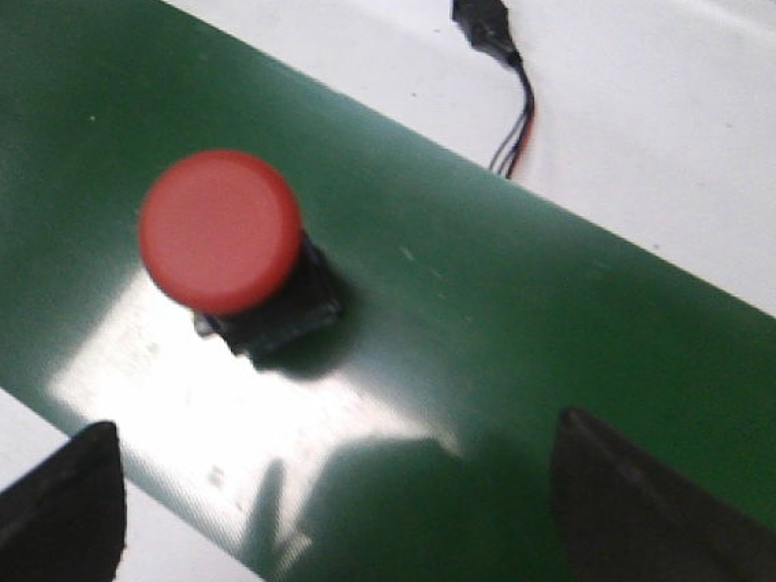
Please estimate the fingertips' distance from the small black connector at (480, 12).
10.3 inches

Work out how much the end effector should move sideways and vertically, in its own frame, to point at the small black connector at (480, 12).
2.5 inches to the right, then 3.1 inches up

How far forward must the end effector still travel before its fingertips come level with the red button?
1.5 inches

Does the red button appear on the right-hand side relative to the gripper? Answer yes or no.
no

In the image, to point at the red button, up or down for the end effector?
up

